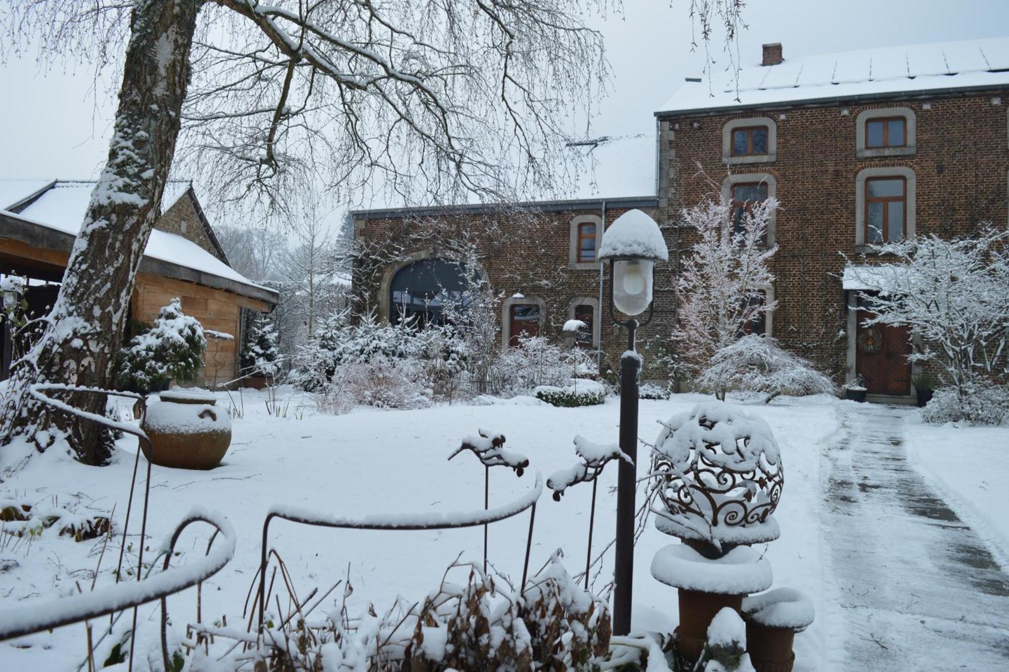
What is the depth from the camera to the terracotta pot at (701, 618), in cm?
228.7
